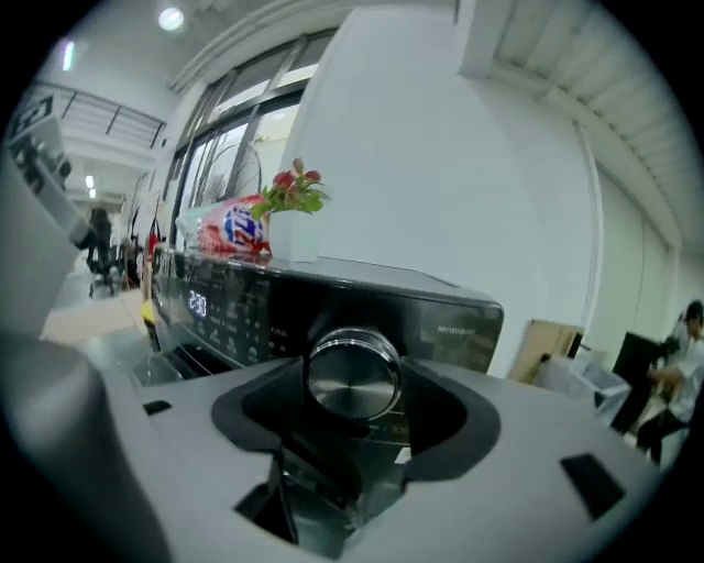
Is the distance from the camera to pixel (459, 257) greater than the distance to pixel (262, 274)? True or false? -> true
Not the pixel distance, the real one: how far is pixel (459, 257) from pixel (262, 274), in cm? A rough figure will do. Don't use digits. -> ninety-one centimetres
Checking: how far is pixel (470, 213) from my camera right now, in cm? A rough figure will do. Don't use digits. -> seventy-three centimetres
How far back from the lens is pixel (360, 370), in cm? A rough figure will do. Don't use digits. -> nine centimetres
